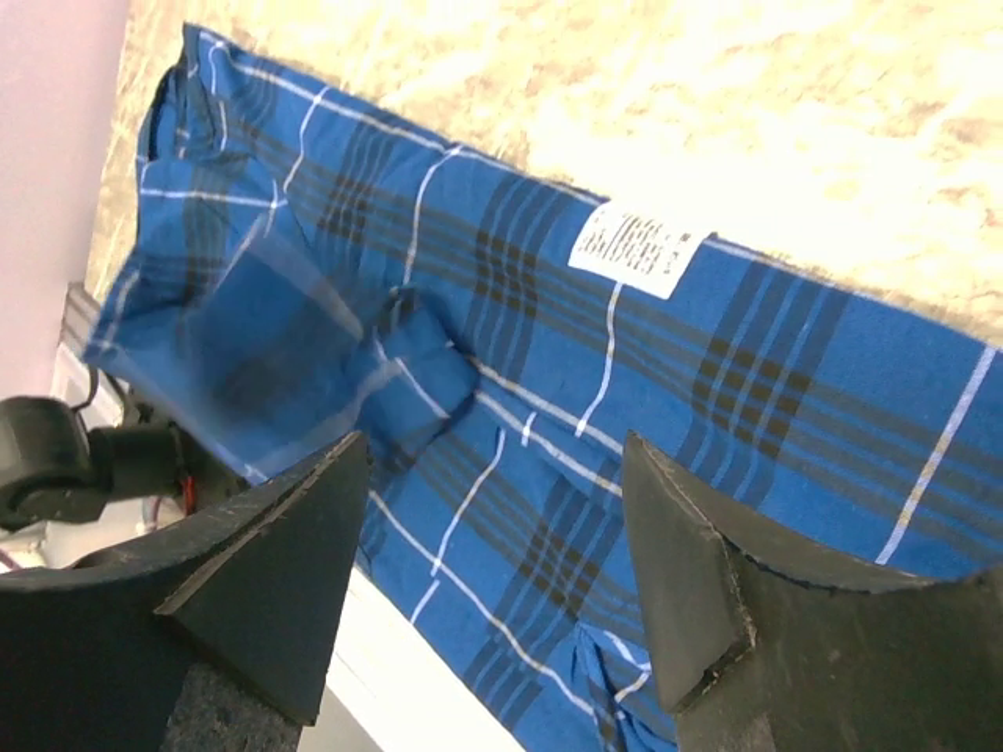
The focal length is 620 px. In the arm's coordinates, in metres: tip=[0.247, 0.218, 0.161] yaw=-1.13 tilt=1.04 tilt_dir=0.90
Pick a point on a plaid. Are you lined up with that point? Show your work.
Plaid: at (339, 270)
Where the gripper would land if lowered vertically: (697, 419)
Error right in the image ≈ -0.212 m
Error up in the image ≈ 0.081 m
Image right, in the arm's axes = (cos(yaw), sin(yaw)) = (cos(-1.13), sin(-1.13)) = (0.427, -0.904)
Image up, in the arm's axes = (-sin(yaw), cos(yaw)) = (0.904, 0.427)
Move = error right × image right + error up × image up = -0.212 × (0.427, -0.904) + 0.081 × (0.904, 0.427) = (-0.017, 0.226) m
Target = tip + move = (0.247, 0.218) + (-0.017, 0.226) = (0.230, 0.444) m
Distance to move = √((-0.017)² + 0.226²) = 0.227 m
Lined up (within 0.02 m)? 0.227 ≥ 0.02, so no
